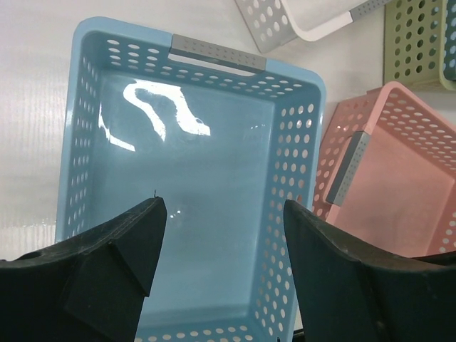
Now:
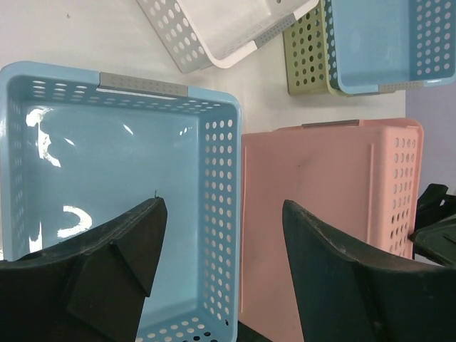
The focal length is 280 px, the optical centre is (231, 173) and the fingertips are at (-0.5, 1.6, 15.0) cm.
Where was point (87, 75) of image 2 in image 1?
[160, 36]
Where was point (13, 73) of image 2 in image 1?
[89, 29]
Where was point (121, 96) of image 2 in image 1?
[194, 68]
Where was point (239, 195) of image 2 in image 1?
[312, 193]
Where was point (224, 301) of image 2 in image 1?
[279, 315]
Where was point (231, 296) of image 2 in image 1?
[288, 311]
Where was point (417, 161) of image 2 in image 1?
out of view
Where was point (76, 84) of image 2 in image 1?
[148, 46]
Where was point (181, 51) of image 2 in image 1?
[262, 25]
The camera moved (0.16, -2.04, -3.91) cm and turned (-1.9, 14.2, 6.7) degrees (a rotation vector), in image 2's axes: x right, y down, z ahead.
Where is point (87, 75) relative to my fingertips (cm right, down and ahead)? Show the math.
Match in image 1: (160, 36)
Lens distortion: small
Corrected for the turn = (160, 36) rotated by (1.9, -14.2, -6.7) degrees = (58, 23)
Parallax in y = 23 - 75 = -52 px
Pixels from centre = 23 - 173 = -150 px
Depth = (focal length × move down - pixels from centre × move ahead) / parallax = (280 × (-2.04) - (-150) × (-3.91)) / (-52) = (-571.2 - 586.5) / (-52) = -1157.7 / (-52) = 22.3 cm
Right of the camera ≈ -11.6 cm
Down from the camera ≈ -8.0 cm
From the fingertips = (right, down, depth) - fingertips = (-11.6, -8.0, 22.3) - (-0.5, 1.6, 15.0) = (-11.1, -9.6, 7.3) cm
Would the fingertips close on that exact spot? no
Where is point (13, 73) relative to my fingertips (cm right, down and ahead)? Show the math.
Match in image 1: (89, 29)
Lens distortion: small
Corrected for the turn = (89, 29) rotated by (1.9, -14.2, -6.7) degrees = (-39, 13)
Parallax in y = 13 - 73 = -60 px
Pixels from centre = 13 - 173 = -160 px
Depth = (focal length × move down - pixels from centre × move ahead) / parallax = (280 × (-2.04) - (-160) × (-3.91)) / (-60) = (-571.2 - 625.6) / (-60) = -1196.8 / (-60) = 19.9 cm
Right of the camera ≈ -15.7 cm
Down from the camera ≈ -7.3 cm
From the fingertips = (right, down, depth) - fingertips = (-15.7, -7.3, 19.9) - (-0.5, 1.6, 15.0) = (-15.2, -8.9, 4.9) cm
Would the fingertips close on that exact spot? no
